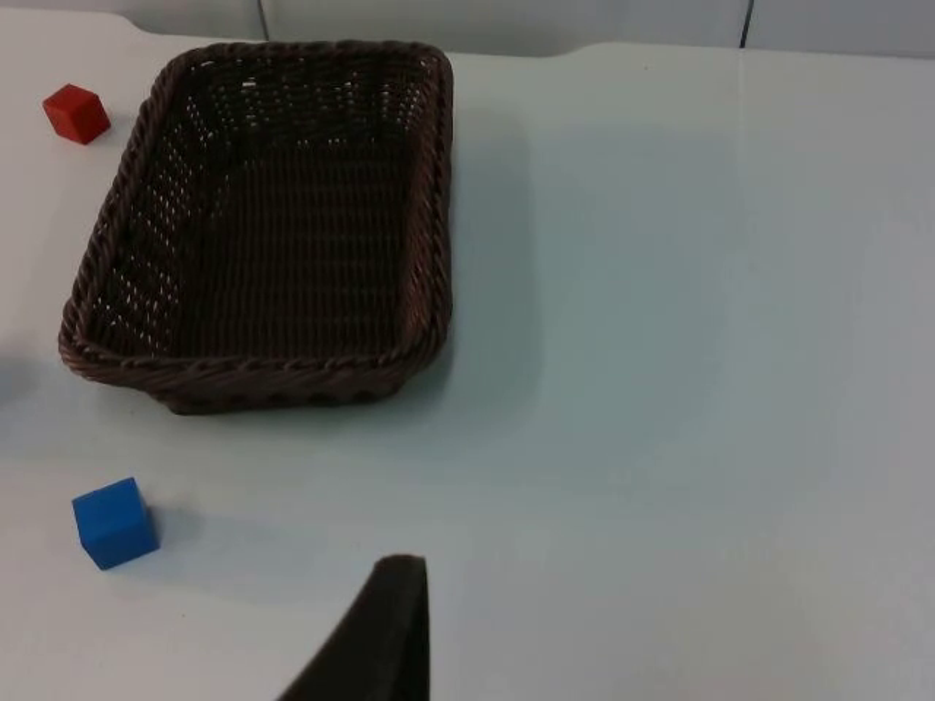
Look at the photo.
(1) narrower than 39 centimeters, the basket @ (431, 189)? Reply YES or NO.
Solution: YES
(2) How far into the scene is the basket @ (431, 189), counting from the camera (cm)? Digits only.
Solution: 51.0
